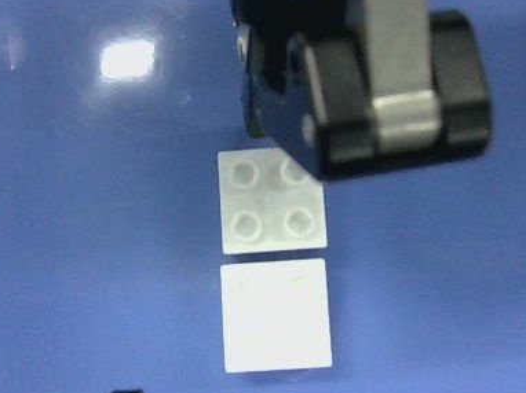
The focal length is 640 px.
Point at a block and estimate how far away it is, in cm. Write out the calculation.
Position in the image: (276, 302)
Endpoints: (272, 263), (278, 370)
Span in the image = √((278 − 272)² + (370 − 263)²) = 107 px
True span ≈ 3.2 cm
Distance from the camera = focal length × true span / span in the image = 640 × 3.2 / 107 = 19.1 cm
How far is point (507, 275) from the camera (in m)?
0.210
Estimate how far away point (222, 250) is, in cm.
21.6
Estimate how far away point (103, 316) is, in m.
0.215
